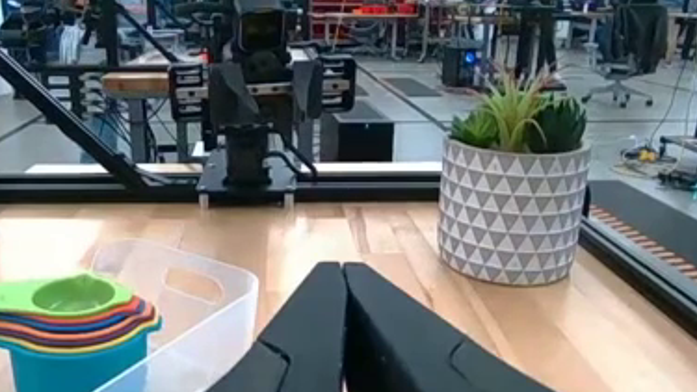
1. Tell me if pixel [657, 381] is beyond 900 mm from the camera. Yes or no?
no
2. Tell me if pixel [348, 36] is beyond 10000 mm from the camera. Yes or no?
no
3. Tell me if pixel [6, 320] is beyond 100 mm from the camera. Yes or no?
yes
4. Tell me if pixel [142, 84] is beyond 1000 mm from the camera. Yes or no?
yes
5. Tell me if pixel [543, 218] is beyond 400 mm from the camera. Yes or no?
yes
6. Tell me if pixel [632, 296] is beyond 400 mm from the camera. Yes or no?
yes
